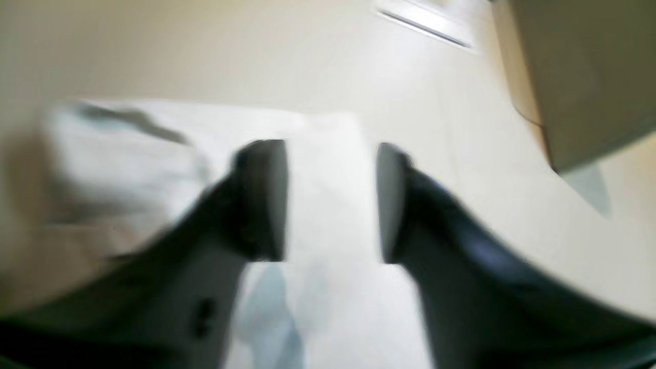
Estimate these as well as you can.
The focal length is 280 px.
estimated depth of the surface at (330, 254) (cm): 26.0
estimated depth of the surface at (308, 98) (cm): 33.5
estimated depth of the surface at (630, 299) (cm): 42.6
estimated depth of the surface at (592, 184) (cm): 53.1
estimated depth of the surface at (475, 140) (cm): 43.4
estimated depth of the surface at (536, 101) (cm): 54.2
